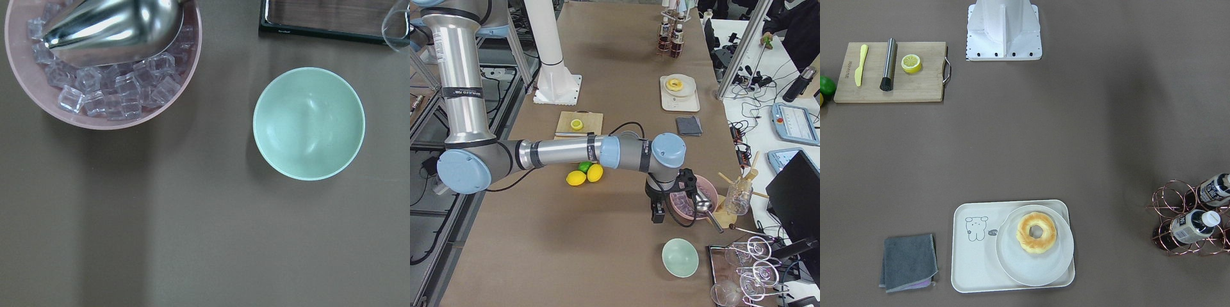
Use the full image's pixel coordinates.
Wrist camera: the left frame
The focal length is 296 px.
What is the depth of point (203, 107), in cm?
40.4
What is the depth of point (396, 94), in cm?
41.7
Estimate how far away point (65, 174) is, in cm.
39.3
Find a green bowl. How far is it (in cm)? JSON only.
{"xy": [309, 123], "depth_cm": 40.2}
